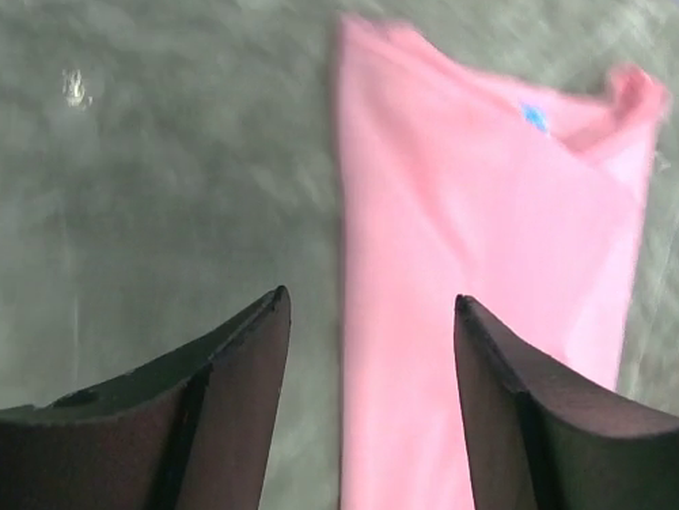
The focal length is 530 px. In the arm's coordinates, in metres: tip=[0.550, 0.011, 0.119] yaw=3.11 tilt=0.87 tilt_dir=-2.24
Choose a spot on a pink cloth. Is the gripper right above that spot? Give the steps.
Pink cloth: at (473, 203)
Where the gripper would land: (249, 240)
Gap right in the picture ≈ 0.125 m
Gap up in the picture ≈ 0.007 m
Picture right, in the arm's axes = (cos(yaw), sin(yaw)) = (cos(3.11), sin(3.11)) = (-1.000, 0.032)
Picture up, in the arm's axes = (-sin(yaw), cos(yaw)) = (-0.032, -1.000)
Move = gap right · picture right + gap up · picture up = 0.125 · (-1.000, 0.032) + 0.007 · (-0.032, -1.000) = (-0.125, -0.003) m
New position = tip + move = (0.550, 0.011) + (-0.125, -0.003) = (0.425, 0.008) m
Distance to move = √((-0.125)² + (-0.003)²) = 0.125 m
Lined up (within 0.02 m)? 0.125 ≥ 0.02, so no
